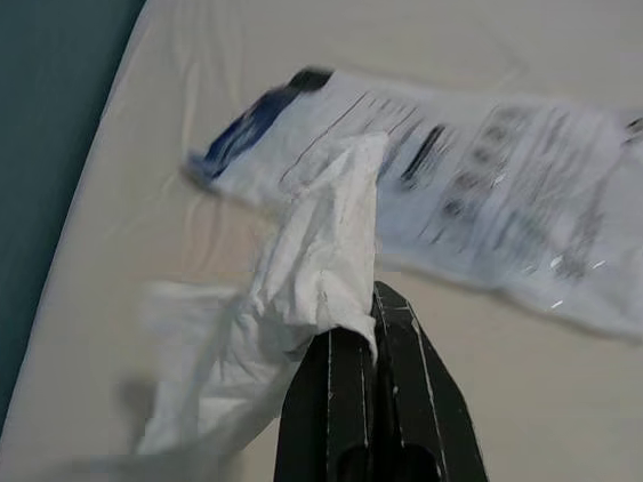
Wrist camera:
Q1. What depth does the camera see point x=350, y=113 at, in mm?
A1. Somewhere near 387 mm.

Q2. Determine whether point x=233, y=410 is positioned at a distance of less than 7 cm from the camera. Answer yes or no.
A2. no

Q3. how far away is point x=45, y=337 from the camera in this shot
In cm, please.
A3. That's 28.9 cm.

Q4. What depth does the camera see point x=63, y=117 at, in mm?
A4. Point x=63, y=117 sits about 410 mm away.

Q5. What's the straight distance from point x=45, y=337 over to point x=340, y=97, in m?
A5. Approximately 0.286 m.

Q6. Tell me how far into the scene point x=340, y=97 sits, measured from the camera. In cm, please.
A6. 40.7 cm from the camera.

